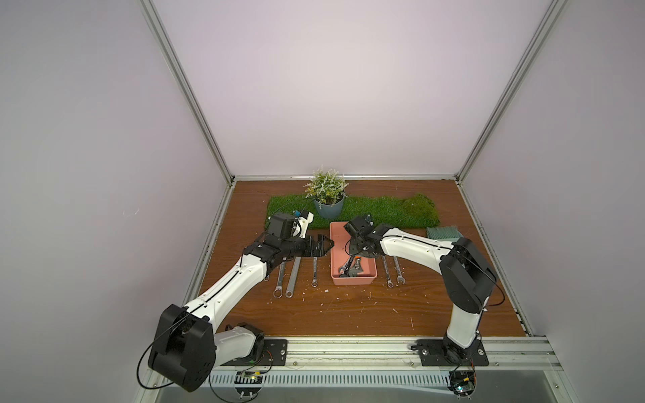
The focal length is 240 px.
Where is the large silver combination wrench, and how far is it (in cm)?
(289, 293), 86.5 cm
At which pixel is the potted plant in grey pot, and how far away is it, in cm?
(327, 187), 94.9 cm
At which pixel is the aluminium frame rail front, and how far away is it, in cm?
(347, 355), 75.5 cm
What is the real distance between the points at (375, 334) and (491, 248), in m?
0.633
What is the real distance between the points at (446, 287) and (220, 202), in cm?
107.2
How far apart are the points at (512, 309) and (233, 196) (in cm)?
120.9
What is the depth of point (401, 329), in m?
0.793
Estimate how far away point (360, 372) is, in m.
0.722
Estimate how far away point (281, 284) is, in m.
0.891
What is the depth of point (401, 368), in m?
0.725
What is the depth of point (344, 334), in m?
0.783
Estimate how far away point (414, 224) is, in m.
1.039
